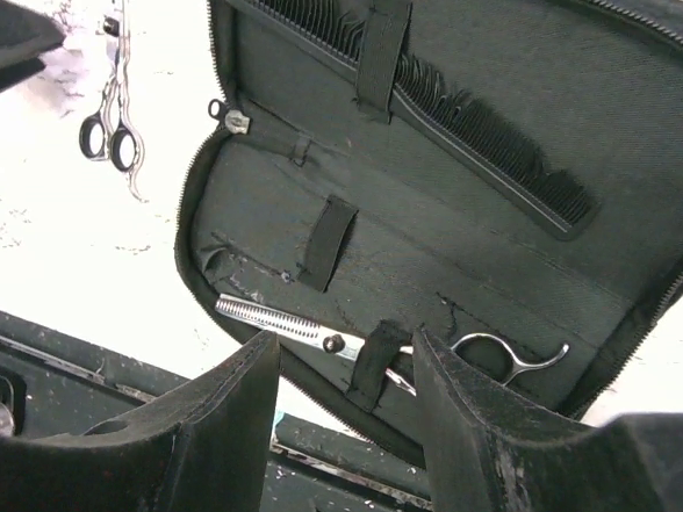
Input: Would a small leftward step of the gripper, as seen by the wrist camera, shrink its side-to-side gap to the black comb @ column 451, row 116?
Output: No.
Input: Which way should the gripper drift, left or right, to bump into the black comb @ column 451, row 116?
Output: Right.
